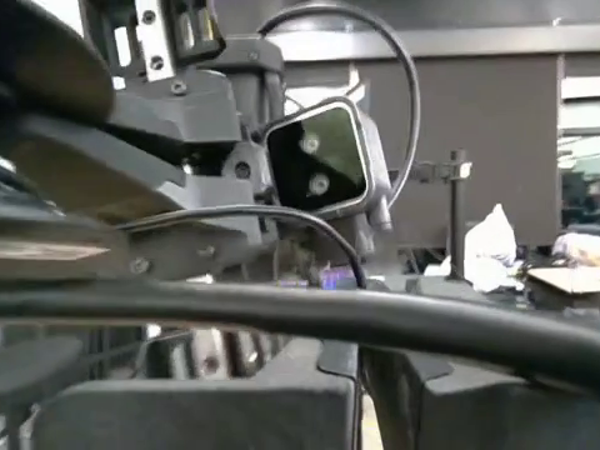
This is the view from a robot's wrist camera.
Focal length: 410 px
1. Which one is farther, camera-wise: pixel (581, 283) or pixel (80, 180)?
pixel (581, 283)
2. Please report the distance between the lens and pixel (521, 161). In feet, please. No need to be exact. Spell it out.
ten feet
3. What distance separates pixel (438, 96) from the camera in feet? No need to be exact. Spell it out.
ten feet
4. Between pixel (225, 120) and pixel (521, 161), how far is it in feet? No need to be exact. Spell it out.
eleven feet
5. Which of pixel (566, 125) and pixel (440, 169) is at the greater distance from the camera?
pixel (566, 125)
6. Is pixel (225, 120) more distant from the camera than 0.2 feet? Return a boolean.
true
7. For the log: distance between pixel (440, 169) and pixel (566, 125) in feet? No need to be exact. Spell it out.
nine feet
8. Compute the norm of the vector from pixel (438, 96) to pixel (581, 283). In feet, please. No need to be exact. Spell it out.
six feet
